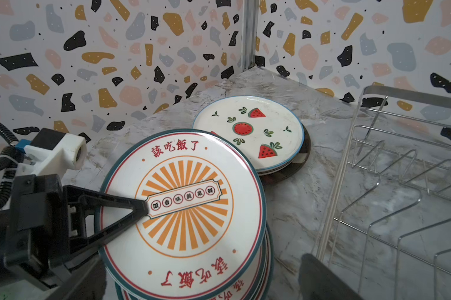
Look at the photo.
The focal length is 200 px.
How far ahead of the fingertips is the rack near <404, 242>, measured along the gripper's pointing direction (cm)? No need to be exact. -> approx. 11 centimeters
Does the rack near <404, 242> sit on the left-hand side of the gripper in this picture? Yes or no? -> no
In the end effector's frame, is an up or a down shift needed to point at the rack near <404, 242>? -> down
